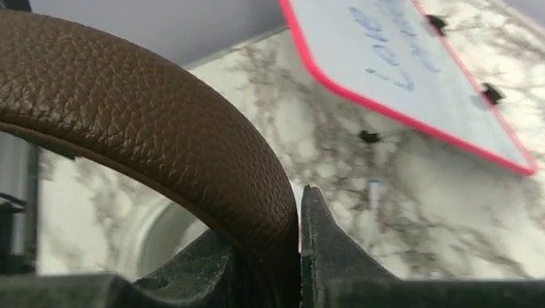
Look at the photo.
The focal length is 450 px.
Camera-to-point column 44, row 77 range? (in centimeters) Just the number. 8
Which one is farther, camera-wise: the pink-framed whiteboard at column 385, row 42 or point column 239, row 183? pink-framed whiteboard at column 385, row 42
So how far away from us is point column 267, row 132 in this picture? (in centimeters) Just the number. 59
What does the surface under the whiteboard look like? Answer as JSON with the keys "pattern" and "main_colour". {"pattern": "marbled", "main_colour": "white"}
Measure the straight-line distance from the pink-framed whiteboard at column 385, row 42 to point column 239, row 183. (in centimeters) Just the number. 37
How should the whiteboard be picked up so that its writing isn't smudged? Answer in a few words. grip it by the frame
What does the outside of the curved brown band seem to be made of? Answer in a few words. leather or imitation leather
